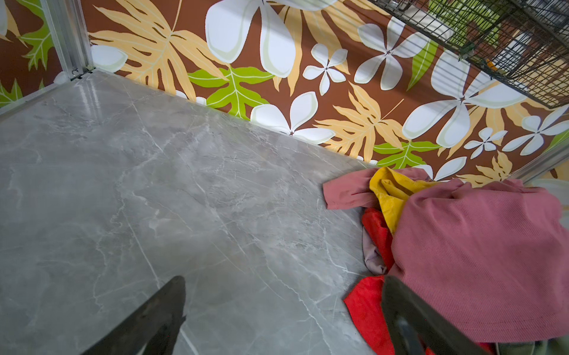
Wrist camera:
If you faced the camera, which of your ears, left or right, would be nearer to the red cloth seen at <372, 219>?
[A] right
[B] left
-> B
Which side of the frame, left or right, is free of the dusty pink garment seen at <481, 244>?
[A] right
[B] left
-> B
